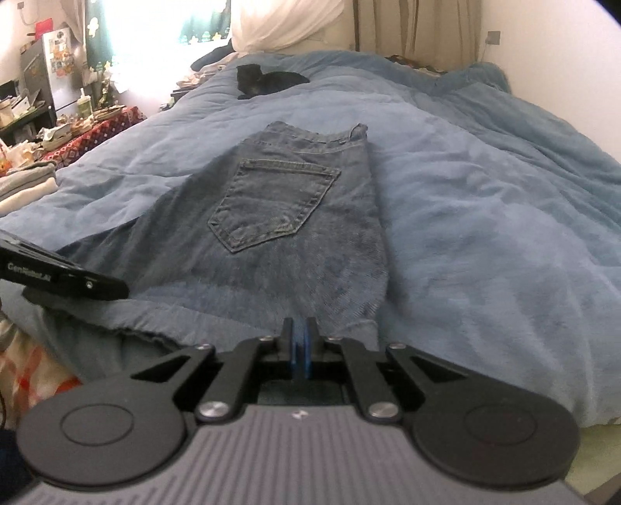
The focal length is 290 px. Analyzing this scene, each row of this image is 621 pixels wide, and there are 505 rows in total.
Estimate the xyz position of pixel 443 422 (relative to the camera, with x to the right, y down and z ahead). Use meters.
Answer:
(0.032, 0.037, 0.049)

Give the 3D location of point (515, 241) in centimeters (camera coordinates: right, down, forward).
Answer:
(17.2, -1.0, 17.9)

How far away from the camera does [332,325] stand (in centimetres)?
14.3

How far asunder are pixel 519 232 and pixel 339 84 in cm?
89.8

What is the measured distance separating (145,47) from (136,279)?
2.886 m

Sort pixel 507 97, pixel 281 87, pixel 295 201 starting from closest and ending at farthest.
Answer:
pixel 295 201
pixel 507 97
pixel 281 87

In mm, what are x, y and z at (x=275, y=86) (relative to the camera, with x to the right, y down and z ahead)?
(-97, -737, 1107)

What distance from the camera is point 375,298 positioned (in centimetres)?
16.2

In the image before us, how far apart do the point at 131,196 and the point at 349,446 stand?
1.364ft

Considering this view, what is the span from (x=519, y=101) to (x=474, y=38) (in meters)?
0.917

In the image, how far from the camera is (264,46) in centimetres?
161.8

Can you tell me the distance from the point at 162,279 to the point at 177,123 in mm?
700

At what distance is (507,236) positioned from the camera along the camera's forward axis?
0.184 m

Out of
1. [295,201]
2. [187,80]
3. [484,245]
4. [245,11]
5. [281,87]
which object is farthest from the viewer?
[187,80]

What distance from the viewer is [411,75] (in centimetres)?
123.0

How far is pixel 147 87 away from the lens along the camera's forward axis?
2.190m

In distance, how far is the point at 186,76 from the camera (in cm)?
185.9

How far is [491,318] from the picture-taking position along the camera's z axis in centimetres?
13.8

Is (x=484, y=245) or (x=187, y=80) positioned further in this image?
(x=187, y=80)

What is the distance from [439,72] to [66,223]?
190.3cm

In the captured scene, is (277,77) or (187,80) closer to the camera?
(277,77)

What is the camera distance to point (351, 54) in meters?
1.278

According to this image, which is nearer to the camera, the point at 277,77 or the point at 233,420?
the point at 233,420
